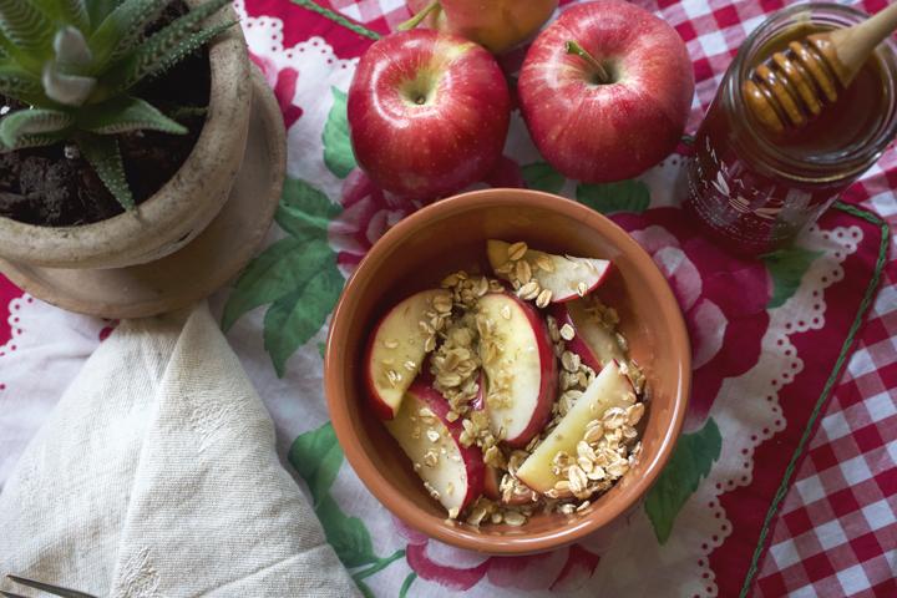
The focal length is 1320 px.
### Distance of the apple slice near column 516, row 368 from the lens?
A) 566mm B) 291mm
A

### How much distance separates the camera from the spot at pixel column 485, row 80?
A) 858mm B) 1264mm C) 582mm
C

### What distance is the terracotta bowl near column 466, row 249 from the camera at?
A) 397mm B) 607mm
B

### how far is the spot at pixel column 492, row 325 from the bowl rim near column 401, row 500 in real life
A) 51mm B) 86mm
B

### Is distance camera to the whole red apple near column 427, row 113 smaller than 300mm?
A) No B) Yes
A

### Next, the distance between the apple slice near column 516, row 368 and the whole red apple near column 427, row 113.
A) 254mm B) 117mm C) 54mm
B

